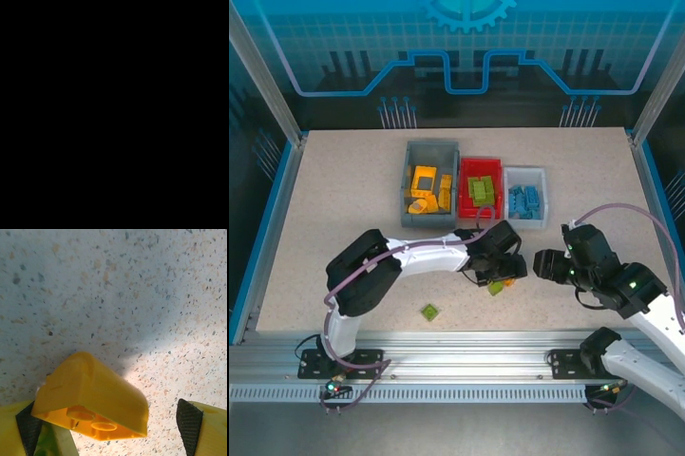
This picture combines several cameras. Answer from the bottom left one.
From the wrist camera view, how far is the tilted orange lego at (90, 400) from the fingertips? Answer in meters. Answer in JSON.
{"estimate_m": 0.028}

